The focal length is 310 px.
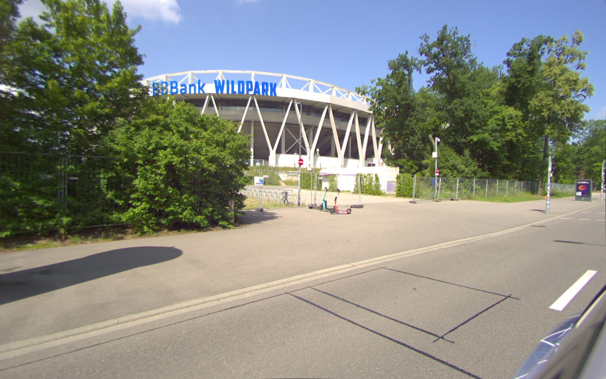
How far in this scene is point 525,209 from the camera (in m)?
20.6

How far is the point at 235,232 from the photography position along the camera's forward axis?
9.38 m

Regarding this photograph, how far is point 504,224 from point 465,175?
21.1 metres

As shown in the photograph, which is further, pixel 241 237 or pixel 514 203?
pixel 514 203

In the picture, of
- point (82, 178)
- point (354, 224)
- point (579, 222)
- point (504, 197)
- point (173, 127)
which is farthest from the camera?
point (504, 197)

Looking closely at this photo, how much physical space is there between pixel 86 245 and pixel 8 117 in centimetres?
406

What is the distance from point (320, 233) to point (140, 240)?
4.91m

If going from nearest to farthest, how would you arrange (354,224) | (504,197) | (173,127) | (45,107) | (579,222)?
(45,107)
(173,127)
(354,224)
(579,222)
(504,197)

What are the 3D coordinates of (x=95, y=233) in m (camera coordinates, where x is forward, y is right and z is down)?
(8.18, -5.30, 1.19)

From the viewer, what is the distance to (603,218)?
15767 mm

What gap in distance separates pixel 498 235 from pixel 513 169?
43.1 meters

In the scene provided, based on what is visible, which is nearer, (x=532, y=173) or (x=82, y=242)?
(x=82, y=242)

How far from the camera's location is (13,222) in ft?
23.3

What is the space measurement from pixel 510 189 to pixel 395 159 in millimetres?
15467

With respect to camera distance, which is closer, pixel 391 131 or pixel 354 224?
pixel 354 224

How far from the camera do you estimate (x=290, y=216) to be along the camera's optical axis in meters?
13.7

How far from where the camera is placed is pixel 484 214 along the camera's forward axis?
56.5 feet

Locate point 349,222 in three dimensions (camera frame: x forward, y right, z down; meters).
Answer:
(12.35, 2.00, 1.38)

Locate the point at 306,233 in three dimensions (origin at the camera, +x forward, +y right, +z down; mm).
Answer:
(9366, 224, 1374)

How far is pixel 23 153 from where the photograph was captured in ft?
23.8

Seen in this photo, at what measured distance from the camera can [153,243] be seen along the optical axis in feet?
25.2

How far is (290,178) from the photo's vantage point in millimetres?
63936

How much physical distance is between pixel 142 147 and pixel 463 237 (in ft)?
33.3
